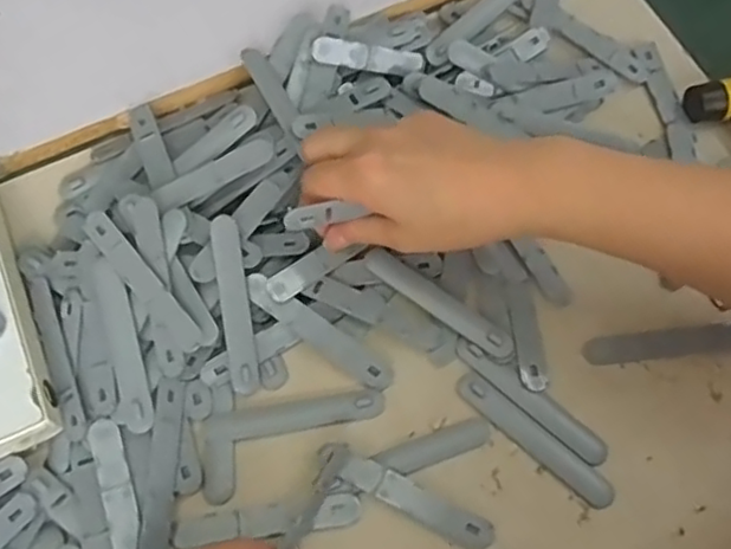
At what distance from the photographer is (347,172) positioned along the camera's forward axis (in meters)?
0.357

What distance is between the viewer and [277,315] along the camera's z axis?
39.8cm

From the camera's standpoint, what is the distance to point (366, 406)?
390mm

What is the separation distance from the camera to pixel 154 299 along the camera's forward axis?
0.381 metres

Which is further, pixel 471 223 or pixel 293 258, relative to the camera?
pixel 293 258

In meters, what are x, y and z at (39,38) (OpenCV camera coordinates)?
(-0.210, -0.152, 0.471)

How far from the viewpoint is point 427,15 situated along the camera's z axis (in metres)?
0.476

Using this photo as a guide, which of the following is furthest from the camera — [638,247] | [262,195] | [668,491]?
[262,195]

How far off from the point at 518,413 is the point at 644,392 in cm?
6.9

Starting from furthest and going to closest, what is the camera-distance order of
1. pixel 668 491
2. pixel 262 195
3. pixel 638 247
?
pixel 262 195 → pixel 668 491 → pixel 638 247

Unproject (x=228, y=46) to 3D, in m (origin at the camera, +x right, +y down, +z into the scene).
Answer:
(-0.087, -0.145, 0.466)

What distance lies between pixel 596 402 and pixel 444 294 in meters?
0.100

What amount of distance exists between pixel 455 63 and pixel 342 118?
77 mm

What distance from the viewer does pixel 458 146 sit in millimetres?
352

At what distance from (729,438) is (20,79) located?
18.04 inches

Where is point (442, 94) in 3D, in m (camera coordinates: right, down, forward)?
(0.046, -0.107, 0.434)

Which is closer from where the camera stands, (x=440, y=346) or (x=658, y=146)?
(x=440, y=346)

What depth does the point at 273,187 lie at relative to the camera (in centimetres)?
41.6

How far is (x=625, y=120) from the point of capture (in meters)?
0.456

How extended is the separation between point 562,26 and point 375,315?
233 millimetres

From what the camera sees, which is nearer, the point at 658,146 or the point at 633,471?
the point at 633,471

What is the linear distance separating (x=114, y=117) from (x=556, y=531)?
34.3 centimetres

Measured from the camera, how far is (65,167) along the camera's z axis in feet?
1.454
